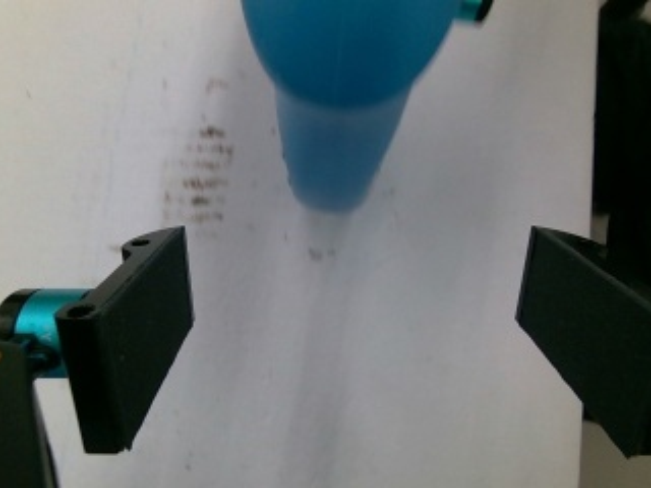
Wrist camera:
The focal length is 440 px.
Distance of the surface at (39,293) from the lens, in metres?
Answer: 0.082 metres
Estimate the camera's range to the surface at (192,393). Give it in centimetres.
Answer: 26.3 centimetres
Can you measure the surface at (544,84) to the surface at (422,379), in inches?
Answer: 7.8 inches
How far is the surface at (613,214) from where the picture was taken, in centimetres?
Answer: 38.8 centimetres
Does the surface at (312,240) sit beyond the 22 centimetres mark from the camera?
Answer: Yes
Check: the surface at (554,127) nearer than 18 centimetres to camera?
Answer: No
